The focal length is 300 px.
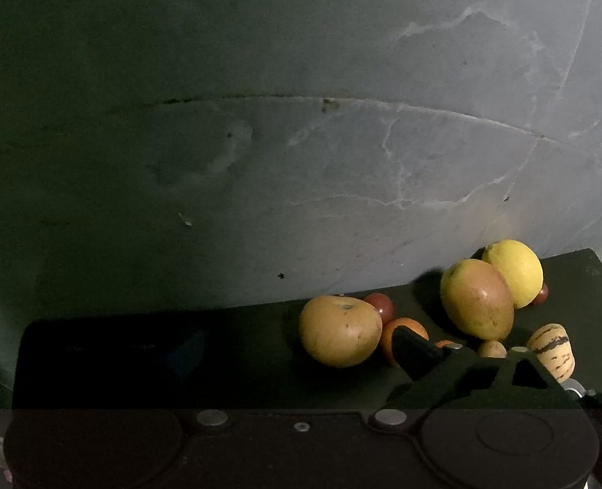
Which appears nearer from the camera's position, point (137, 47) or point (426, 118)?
point (137, 47)

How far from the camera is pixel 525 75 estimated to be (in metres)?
0.106

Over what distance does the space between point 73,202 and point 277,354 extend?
0.152m

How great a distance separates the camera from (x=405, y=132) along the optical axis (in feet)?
0.423

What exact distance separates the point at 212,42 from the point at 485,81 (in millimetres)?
124

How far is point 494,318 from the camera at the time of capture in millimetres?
174

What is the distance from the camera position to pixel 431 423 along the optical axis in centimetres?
5.1

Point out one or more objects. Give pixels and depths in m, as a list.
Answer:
- yellow-brown apple (339, 330): 0.159 m

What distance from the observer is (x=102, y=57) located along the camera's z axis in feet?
0.243

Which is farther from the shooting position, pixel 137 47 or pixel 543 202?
pixel 543 202

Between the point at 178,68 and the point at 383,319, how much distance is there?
0.179 meters

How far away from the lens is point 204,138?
11.3 centimetres

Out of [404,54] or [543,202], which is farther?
[543,202]

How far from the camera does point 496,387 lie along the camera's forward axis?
2.52 inches

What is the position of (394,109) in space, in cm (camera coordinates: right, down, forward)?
(4.1, -6.0, 11.9)

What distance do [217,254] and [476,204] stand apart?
17.3cm

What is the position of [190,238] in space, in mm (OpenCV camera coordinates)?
(-59, -4, 154)

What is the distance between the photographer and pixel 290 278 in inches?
7.85
